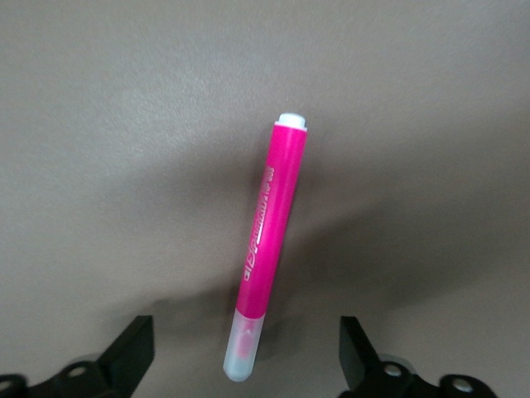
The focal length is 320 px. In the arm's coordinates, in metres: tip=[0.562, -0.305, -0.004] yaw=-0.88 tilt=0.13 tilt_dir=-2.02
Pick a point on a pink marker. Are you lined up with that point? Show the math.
Pink marker: at (263, 249)
Spot straight below the gripper: (247, 324)
Error right in the picture ~ 0.009 m
Error up in the picture ~ 0.045 m
Picture right, in the arm's axes = (cos(yaw), sin(yaw)) = (cos(-0.88), sin(-0.88)) = (0.637, -0.771)
Picture up, in the arm's axes = (-sin(yaw), cos(yaw)) = (0.771, 0.637)
Move = error right * picture right + error up * picture up = 0.009 * (0.637, -0.771) + 0.045 * (0.771, 0.637) = (0.040, 0.022) m
Target = tip + move = (0.562, -0.305) + (0.040, 0.022) = (0.602, -0.283) m
Distance to move = sqrt(0.040**2 + 0.022**2) = 0.046 m
Lined up (within 0.02 m)? 0.046 >= 0.02, so no
